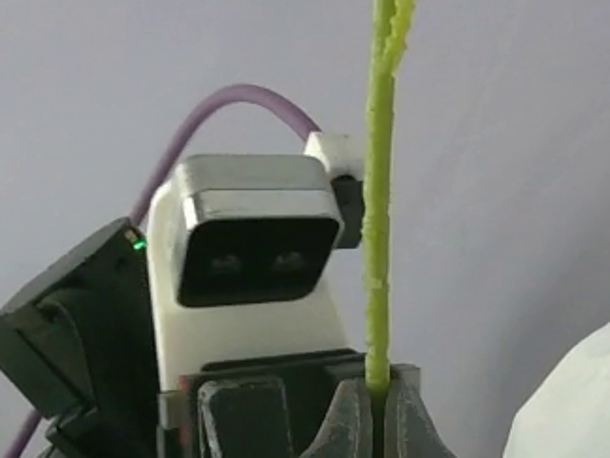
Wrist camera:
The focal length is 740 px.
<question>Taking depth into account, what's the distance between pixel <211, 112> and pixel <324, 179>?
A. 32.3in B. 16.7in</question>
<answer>B. 16.7in</answer>
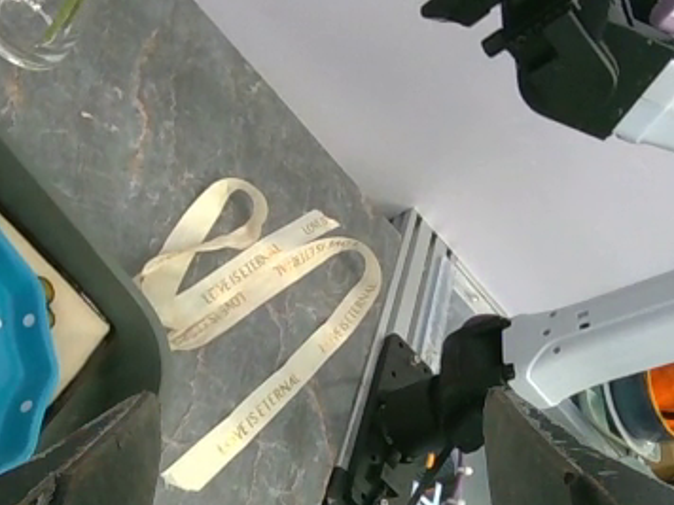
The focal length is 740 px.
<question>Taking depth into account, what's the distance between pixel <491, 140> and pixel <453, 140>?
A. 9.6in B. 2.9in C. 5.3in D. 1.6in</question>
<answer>D. 1.6in</answer>
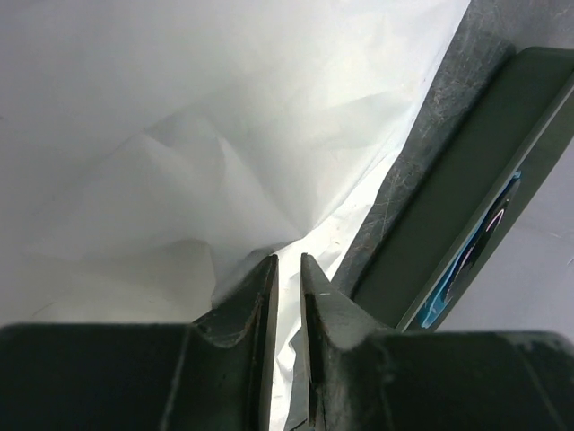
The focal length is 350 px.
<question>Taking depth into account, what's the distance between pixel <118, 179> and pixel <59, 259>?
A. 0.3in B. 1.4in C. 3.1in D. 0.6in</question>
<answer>B. 1.4in</answer>
